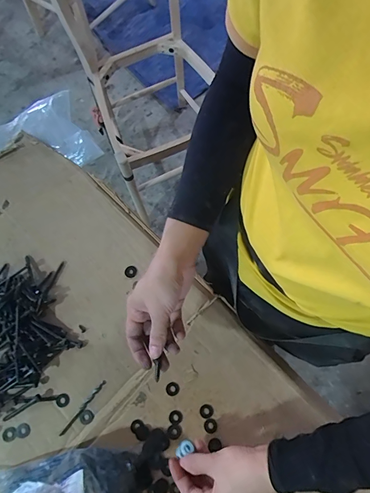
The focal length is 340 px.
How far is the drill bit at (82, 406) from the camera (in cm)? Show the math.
Edge pixels: (105, 380), (60, 436)
Real size: about 10.4 cm
Size in pixels = sqrt((105 - 60)^2 + (436 - 380)^2) = 72 px
Distance = focal length * real size / size in pixels = 340 * 10.4 / 72 = 49.1 cm
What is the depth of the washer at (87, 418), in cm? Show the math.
Edge pixels: (80, 422), (92, 412)
Real size: about 2.3 cm
Size in pixels = sqrt((92 - 80)^2 + (422 - 412)^2) = 16 px
Distance = focal length * real size / size in pixels = 340 * 2.3 / 16 = 48.9 cm
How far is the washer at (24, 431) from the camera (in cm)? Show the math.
Edge pixels: (23, 422), (23, 438)
Real size: about 2.3 cm
Size in pixels = 438 - 422 = 16 px
Distance = focal length * real size / size in pixels = 340 * 2.3 / 16 = 48.9 cm
